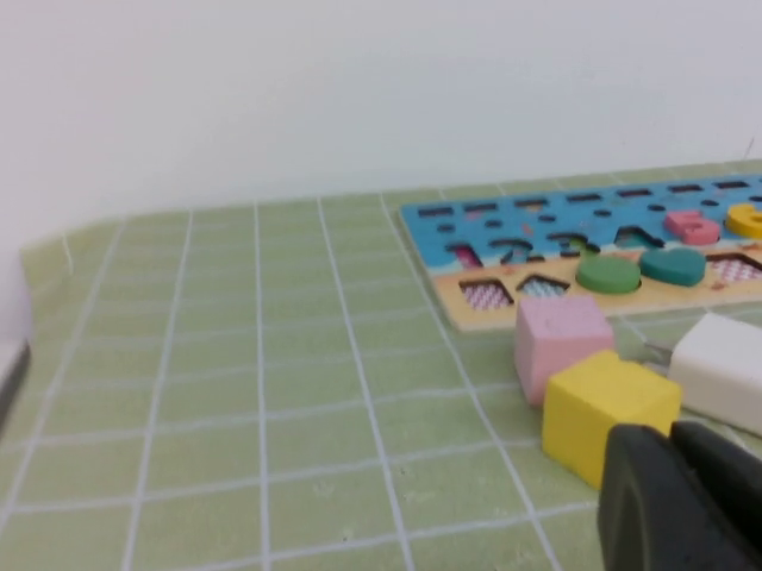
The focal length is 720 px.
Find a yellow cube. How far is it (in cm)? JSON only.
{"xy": [604, 391], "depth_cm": 27.9}
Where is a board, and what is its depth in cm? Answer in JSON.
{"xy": [491, 252], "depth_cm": 47.6}
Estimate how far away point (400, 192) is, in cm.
59.6
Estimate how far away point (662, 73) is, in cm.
59.3
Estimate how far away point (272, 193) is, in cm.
58.1
